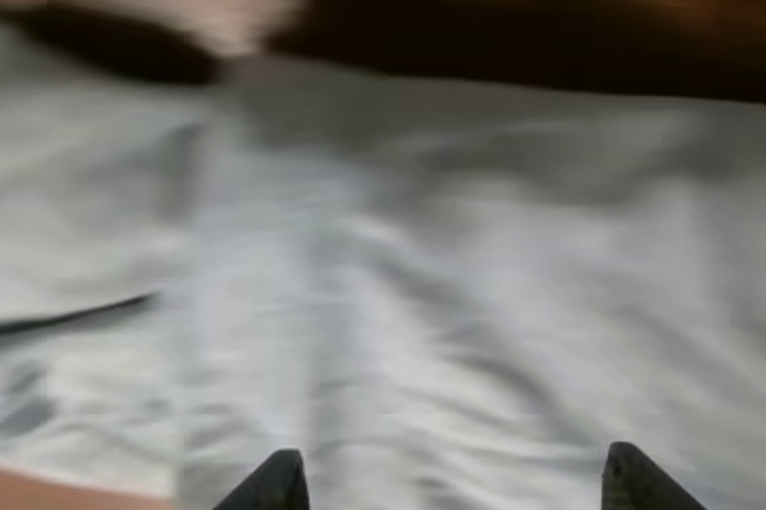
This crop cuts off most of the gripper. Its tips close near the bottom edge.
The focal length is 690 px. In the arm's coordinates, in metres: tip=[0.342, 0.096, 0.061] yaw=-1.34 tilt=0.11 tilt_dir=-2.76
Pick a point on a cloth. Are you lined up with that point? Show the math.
Cloth: pixel (440, 282)
Spot straight below the gripper: (447, 296)
Error right in the picture ≈ -0.001 m
Error up in the picture ≈ 0.002 m
Picture right, in the arm's axes = (cos(yaw), sin(yaw)) = (cos(-1.34), sin(-1.34)) = (0.229, -0.973)
Picture up, in the arm's axes = (-sin(yaw), cos(yaw)) = (0.973, 0.229)
Move = error right × picture right + error up × picture up = -0.001 × (0.229, -0.973) + 0.002 × (0.973, 0.229) = (0.002, 0.001) m
New position = tip + move = (0.342, 0.096) + (0.002, 0.001) = (0.344, 0.097) m
Distance to move = √(0.002² + 0.001²) = 0.002 m
Lined up (within 0.02 m)? 0.002 < 0.02, so yes
